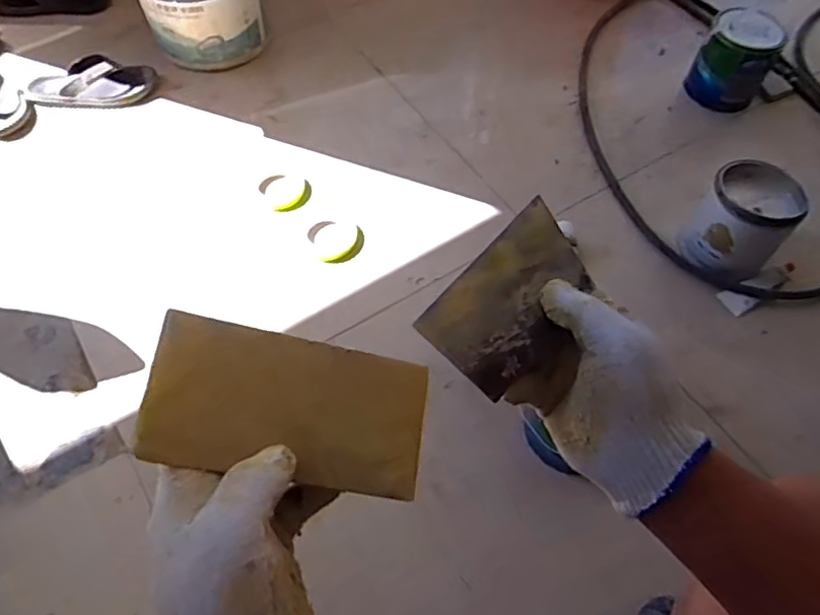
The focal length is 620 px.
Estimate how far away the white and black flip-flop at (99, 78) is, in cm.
135.7
